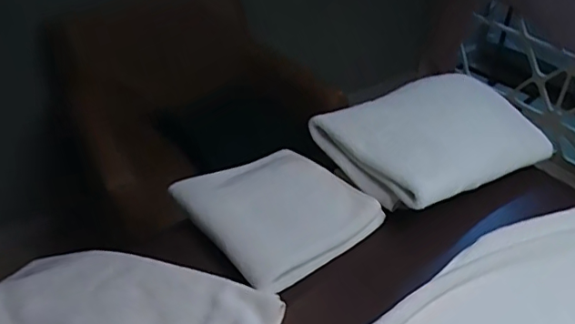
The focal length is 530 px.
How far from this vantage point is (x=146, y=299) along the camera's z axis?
704 millimetres

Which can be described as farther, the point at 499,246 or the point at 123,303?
the point at 499,246

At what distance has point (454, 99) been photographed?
101.6 cm

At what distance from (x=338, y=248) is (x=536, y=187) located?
0.395 m

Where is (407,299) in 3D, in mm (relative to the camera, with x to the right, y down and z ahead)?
(161, 185, 707)

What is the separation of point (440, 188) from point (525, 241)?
0.150 meters

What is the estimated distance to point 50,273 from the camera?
742 mm

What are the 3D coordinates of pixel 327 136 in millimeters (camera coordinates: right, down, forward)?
(72, -46, 937)

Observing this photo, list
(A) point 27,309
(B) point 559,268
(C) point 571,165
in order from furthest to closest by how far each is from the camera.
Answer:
(C) point 571,165 > (B) point 559,268 > (A) point 27,309

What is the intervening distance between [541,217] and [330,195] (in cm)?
34.5

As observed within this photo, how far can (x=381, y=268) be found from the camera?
0.853 metres

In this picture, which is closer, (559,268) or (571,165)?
(559,268)

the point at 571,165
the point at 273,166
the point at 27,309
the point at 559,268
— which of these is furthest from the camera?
the point at 571,165

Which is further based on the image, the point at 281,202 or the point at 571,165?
the point at 571,165

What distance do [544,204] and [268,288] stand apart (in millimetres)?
524

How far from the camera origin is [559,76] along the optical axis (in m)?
2.179

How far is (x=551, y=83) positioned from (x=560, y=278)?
1725 mm

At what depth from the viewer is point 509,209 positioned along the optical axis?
2.947 feet

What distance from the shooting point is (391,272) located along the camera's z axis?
33.75 inches

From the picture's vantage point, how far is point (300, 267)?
75.4 centimetres

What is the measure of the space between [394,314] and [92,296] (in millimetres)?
405

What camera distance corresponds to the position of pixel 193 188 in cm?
88.7

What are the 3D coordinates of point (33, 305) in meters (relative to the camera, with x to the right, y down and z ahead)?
(-0.336, 0.189, 0.695)
